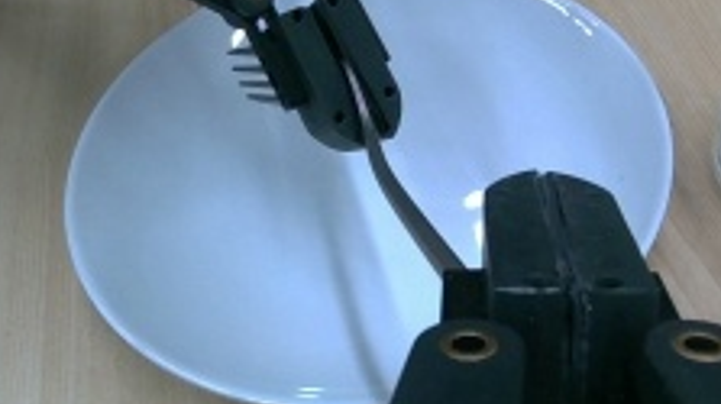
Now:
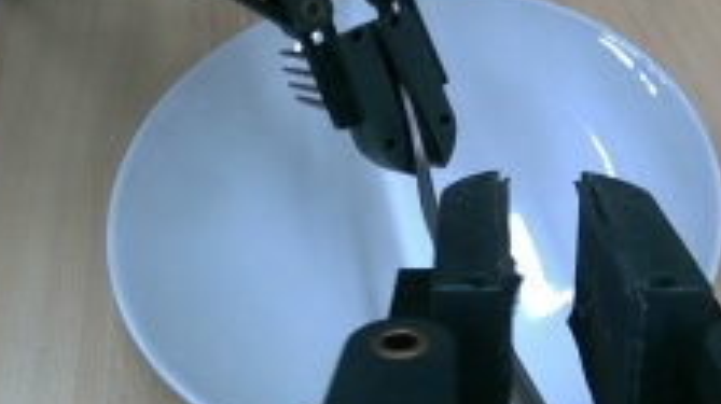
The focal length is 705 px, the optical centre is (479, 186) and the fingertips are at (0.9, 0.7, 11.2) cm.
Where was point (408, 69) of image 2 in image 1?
[350, 45]
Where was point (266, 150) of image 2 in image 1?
[216, 130]
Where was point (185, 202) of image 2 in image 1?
[142, 182]
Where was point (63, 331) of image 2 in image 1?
[26, 313]
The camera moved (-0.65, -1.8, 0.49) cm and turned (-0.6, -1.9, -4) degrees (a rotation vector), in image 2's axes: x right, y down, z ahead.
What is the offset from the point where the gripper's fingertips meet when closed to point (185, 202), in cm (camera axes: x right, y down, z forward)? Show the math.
Match in image 1: (142, 182)
Lens distortion: small
Without the rotation = (142, 182) rotated by (0.6, 1.9, 4) degrees = (172, 152)
Parallax in y = 152 - 202 = -50 px
Pixels from centre = 152 - 186 = -34 px
Depth = (focal length * move down - pixels from centre * move ahead) / parallax = (705 * (-1.8) - (-34) * 0.49) / (-50) = (-1269 - (-16.66)) / (-50) = -1252.34 / (-50) = 25.0 cm
Right of the camera = (x - centre x) * depth / focal length = (185 - 479) * 25.0 / 705 = -10.4 cm
Down from the camera = (y - centre y) * depth / focal length = (202 - 186) * 25.0 / 705 = 0.6 cm
From the fingertips = (right, down, depth) - fingertips = (-10.4, 0.6, 25.0) - (0.9, 0.7, 11.2) = (-11.3, -0.1, 13.8) cm
If I closed now, would that point be between the fingertips? no
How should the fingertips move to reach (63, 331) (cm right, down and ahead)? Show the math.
Match in image 1: (26, 313)
Lens distortion: small
Without the rotation = (26, 313) rotated by (0.6, 1.9, 4) degrees = (52, 273)
Parallax in y = 273 - 331 = -58 px
Pixels from centre = 273 - 186 = 87 px
Depth = (focal length * move down - pixels from centre * move ahead) / parallax = (705 * (-1.8) - 87 * 0.49) / (-58) = (-1269 - 42.63) / (-58) = -1311.63 / (-58) = 22.6 cm
Right of the camera: about -13.5 cm
Down from the camera: about 4.7 cm
From the fingertips = (right, down, depth) - fingertips = (-13.5, 4.7, 22.6) - (0.9, 0.7, 11.2) = (-14.4, 4.0, 11.4) cm
If I closed now, would that point be between the fingertips? no
